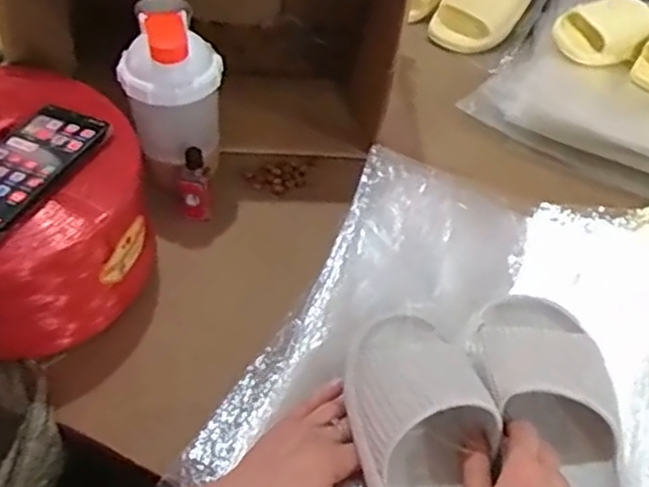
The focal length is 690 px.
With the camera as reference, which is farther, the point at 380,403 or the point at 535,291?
the point at 535,291

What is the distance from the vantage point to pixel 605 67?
0.942m

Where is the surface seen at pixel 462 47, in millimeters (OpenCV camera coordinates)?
(210, -298, 1042)

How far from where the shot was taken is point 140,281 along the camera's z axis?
667 mm

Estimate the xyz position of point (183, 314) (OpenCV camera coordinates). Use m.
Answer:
(-0.136, 0.068, 0.674)

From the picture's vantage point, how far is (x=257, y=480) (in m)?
0.526

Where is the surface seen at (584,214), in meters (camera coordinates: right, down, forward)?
(0.264, -0.030, 0.698)

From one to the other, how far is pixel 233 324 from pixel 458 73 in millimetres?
496

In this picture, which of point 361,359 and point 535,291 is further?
point 535,291

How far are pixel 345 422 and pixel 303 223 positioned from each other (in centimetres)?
24.7

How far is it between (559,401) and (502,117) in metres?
0.432

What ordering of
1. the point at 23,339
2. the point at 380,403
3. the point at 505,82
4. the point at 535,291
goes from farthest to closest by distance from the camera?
1. the point at 505,82
2. the point at 535,291
3. the point at 23,339
4. the point at 380,403

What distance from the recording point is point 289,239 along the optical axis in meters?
0.733

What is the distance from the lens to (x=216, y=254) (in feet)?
2.336

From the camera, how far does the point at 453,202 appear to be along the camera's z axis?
0.707 metres

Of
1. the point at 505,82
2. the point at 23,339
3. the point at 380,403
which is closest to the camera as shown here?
the point at 380,403

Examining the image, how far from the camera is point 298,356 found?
2.038 feet

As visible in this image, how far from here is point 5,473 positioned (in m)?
0.573

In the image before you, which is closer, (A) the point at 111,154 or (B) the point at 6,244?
(B) the point at 6,244

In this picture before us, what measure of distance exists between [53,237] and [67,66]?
35.7 cm

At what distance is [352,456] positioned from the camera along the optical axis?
0.539 m

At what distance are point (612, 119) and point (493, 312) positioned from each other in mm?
395

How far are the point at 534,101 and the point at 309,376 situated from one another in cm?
49.4
